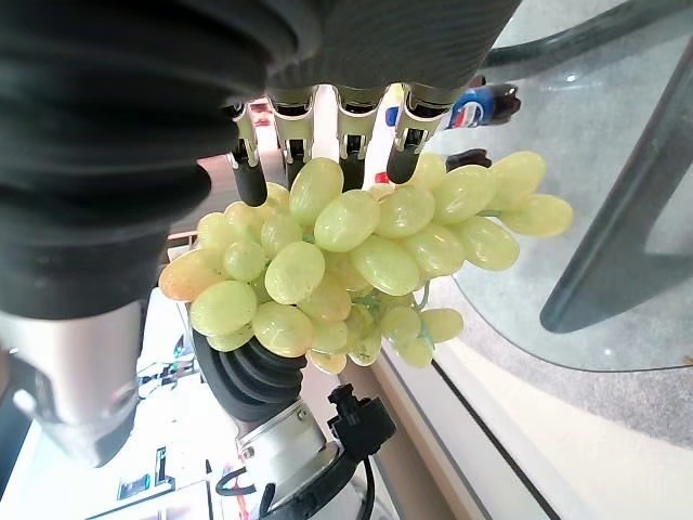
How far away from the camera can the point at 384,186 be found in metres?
0.149

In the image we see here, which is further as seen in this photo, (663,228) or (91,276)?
(663,228)

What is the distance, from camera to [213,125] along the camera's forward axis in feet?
0.213

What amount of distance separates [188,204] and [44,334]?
0.039m

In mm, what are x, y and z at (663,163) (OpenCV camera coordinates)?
(388, -134, 395)

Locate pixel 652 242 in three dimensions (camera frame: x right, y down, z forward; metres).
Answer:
(0.411, -0.045, 0.435)

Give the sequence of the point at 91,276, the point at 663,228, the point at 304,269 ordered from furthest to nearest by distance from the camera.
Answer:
the point at 663,228 → the point at 304,269 → the point at 91,276

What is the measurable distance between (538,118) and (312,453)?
58.5 cm

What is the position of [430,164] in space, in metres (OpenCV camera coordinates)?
(0.043, -0.049, 0.149)

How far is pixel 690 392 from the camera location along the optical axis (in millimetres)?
732

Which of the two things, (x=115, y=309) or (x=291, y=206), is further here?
(x=291, y=206)

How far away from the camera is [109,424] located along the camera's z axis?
0.099 meters

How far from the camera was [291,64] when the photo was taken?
7.0cm

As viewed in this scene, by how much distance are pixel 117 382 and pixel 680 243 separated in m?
0.590

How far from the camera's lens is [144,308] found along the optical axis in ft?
0.242

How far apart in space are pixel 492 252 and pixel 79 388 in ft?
0.440

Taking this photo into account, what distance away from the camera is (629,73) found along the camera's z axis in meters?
0.408

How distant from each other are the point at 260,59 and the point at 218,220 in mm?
86

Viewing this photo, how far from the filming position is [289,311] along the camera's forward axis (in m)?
0.134

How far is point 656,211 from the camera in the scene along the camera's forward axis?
41.7cm

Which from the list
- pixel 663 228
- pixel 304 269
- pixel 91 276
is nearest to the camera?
pixel 91 276

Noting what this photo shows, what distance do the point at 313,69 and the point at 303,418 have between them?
242 mm

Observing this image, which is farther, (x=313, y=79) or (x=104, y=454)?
(x=104, y=454)
